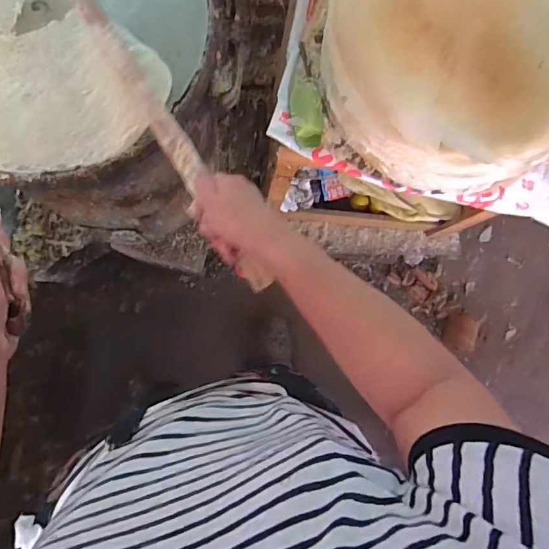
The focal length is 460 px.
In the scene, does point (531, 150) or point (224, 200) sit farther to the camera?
point (531, 150)

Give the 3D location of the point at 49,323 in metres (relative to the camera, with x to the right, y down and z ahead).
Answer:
(-0.682, 0.145, 1.389)

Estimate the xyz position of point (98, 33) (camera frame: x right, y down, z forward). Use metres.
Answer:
(-0.197, -0.270, 0.486)

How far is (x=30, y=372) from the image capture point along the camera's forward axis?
1266 millimetres

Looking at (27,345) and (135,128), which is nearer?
(135,128)

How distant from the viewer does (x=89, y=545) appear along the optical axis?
273 millimetres

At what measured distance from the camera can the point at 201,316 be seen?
52.55 inches

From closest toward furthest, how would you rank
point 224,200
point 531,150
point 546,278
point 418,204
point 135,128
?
1. point 224,200
2. point 135,128
3. point 531,150
4. point 418,204
5. point 546,278

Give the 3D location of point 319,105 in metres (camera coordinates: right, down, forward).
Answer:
(0.069, -0.258, 0.689)

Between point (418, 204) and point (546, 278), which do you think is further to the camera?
point (546, 278)

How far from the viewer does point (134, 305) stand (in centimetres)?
131.5

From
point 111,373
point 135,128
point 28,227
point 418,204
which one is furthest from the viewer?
point 111,373

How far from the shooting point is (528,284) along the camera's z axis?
1.395m

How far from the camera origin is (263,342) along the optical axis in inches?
51.62

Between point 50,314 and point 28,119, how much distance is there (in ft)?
3.389

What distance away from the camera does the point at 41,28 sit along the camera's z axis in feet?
1.600

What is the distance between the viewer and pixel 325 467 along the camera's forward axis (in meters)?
0.296

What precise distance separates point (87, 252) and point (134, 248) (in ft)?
0.730

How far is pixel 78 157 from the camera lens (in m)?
0.489

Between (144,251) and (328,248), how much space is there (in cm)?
46.7

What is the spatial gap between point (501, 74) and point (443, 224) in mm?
525

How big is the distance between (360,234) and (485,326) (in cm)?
49.9

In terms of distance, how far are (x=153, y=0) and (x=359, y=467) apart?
0.523 meters
